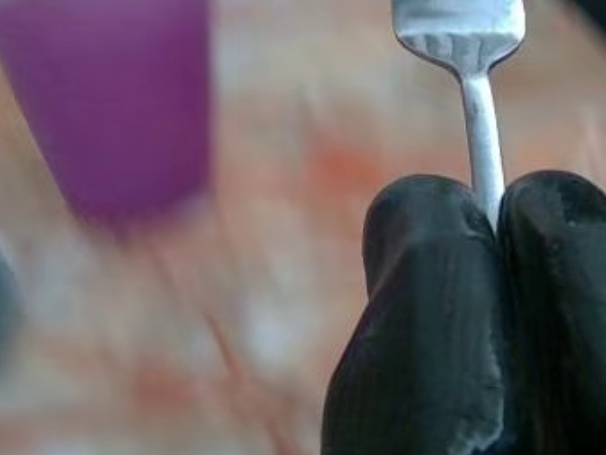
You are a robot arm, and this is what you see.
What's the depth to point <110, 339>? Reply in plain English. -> Around 22.3 cm.
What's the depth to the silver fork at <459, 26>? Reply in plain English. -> Around 12.3 cm.
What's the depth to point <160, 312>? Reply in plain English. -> Around 23.1 cm.
